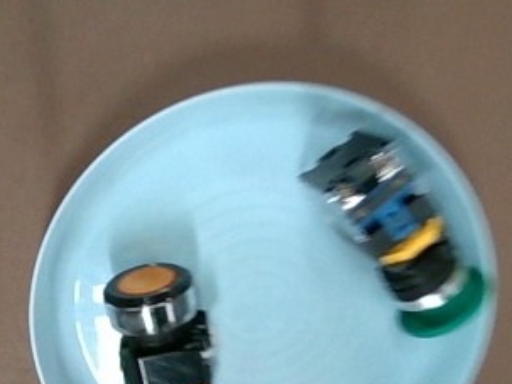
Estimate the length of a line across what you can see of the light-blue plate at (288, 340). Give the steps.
Real span ≈ 18.5 cm
Edges: (39, 378), (485, 221)
Apparent span = √((485 − 39)² + (378 − 221)²) = 473 px
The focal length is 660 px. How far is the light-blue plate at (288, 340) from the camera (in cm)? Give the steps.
Depth = focal length × real span / apparent span = 660 × 18.5 / 473 = 25.8 cm
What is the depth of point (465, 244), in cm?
25.7
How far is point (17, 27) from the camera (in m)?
0.238
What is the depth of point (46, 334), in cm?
26.5
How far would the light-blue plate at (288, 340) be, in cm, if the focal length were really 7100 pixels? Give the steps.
Depth = focal length × real span / apparent span = 7100 × 18.5 / 473 = 277.7 cm
